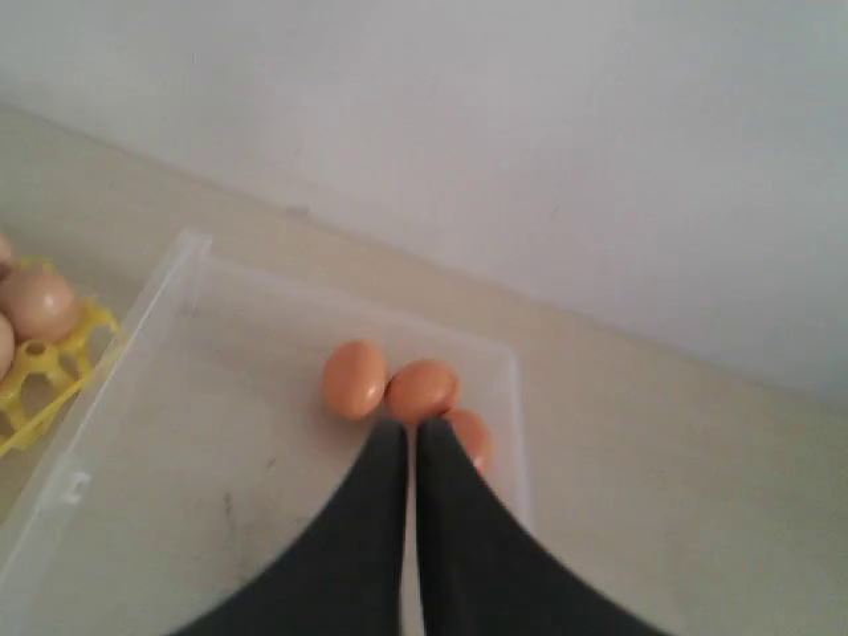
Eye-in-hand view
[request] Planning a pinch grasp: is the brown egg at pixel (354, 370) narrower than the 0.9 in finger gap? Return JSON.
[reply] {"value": false}
